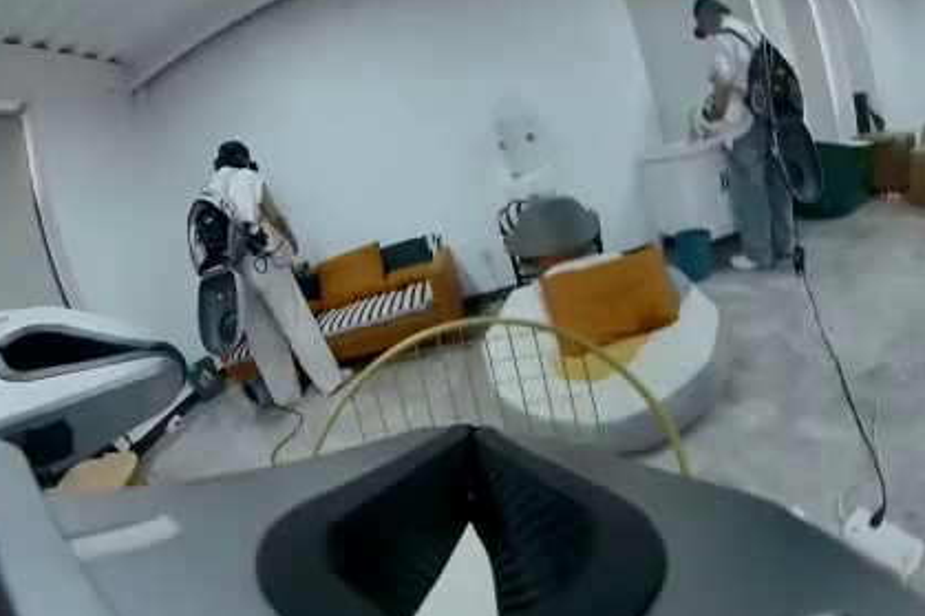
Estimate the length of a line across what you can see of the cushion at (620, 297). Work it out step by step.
Physical size ≈ 52.1 cm
Opposite edges: (551, 317), (670, 283)
Size in the image = √((670 − 551)² + (317 − 283)²) = 124 px
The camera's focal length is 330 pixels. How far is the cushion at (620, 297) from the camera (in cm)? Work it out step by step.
Depth = focal length × physical size ÷ size in the image = 330 × 52.1 ÷ 124 = 138.7 cm
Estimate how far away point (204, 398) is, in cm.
226.5
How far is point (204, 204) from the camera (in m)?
1.493
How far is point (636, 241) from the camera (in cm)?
253.7
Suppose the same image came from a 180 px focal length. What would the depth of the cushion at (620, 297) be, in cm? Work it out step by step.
Depth = focal length × physical size ÷ size in the image = 180 × 52.1 ÷ 124 = 75.6 cm
